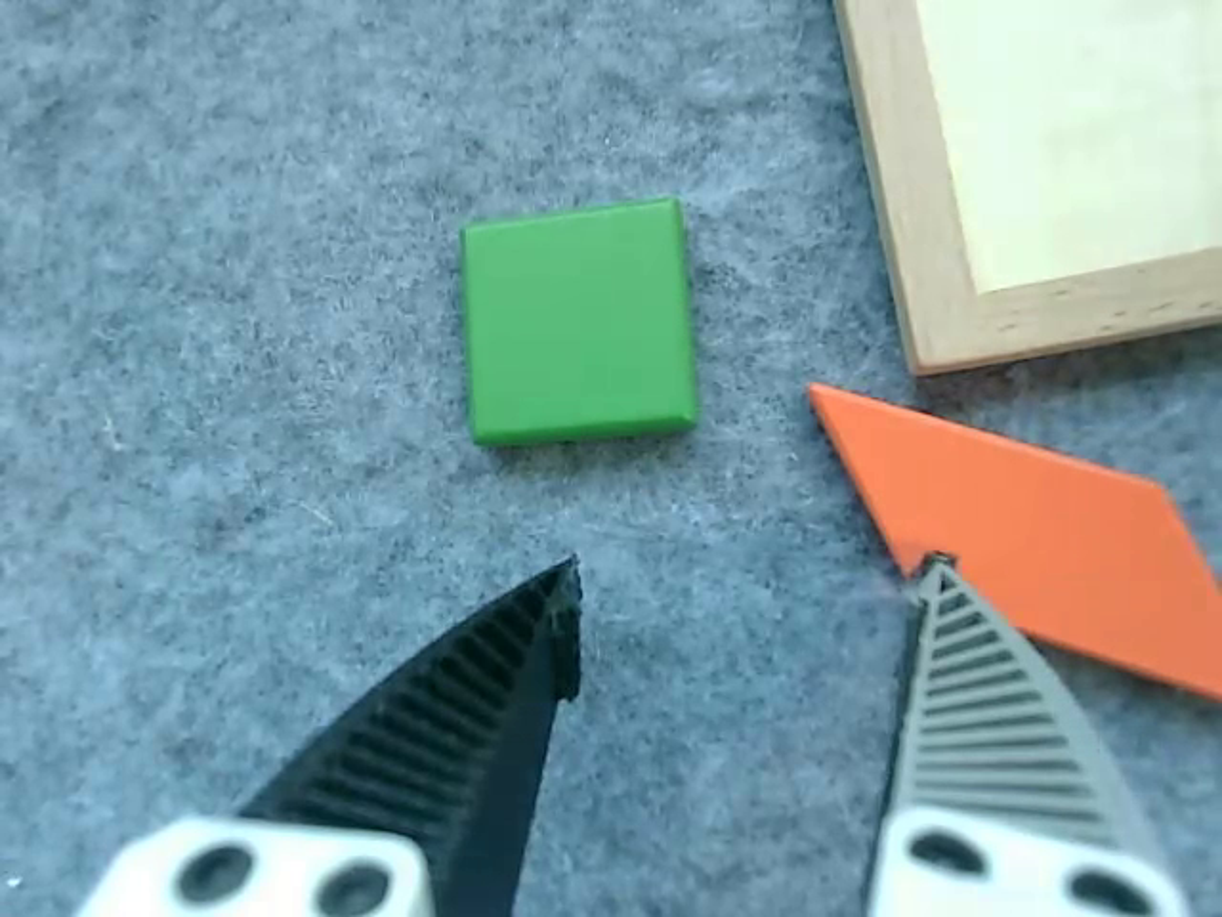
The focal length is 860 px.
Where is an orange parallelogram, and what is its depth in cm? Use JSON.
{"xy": [1032, 537], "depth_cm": 11.7}
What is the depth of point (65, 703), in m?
0.145
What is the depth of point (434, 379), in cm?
14.1
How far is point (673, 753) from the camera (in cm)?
13.0
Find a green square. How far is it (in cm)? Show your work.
Position in the image: (577, 321)
Endpoints: (568, 212), (586, 438)
Size in the image = sqrt((586 - 568)^2 + (438 - 212)^2) = 227 px
True size ≈ 3.4 cm
Depth = focal length * true size / size in the image = 860 * 3.4 / 227 = 12.9 cm
